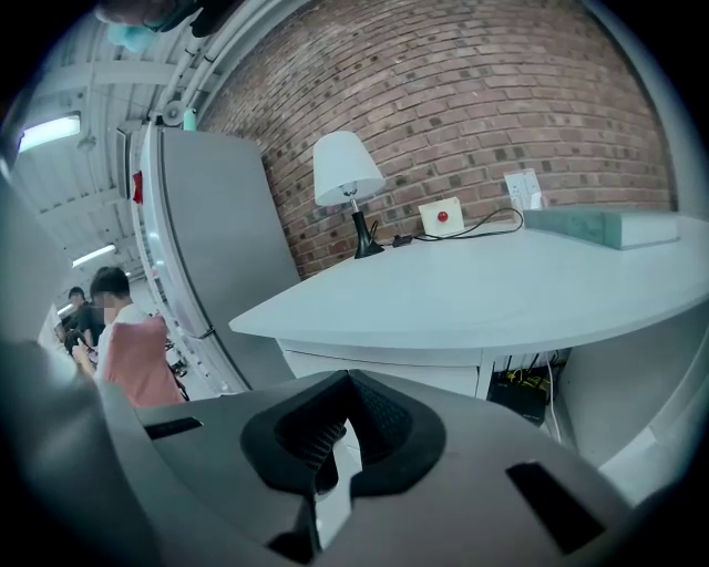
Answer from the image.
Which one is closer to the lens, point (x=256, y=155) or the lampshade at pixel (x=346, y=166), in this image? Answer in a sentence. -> Between point (x=256, y=155) and the lampshade at pixel (x=346, y=166), the one more in the foreground is the lampshade at pixel (x=346, y=166).
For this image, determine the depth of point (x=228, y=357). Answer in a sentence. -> The depth at point (x=228, y=357) is 471 millimetres.
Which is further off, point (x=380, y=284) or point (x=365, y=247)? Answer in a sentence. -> Depth comparison of point (x=380, y=284) and point (x=365, y=247): the farther is point (x=365, y=247).
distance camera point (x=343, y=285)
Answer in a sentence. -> Point (x=343, y=285) appears at a camera distance of 231 millimetres.
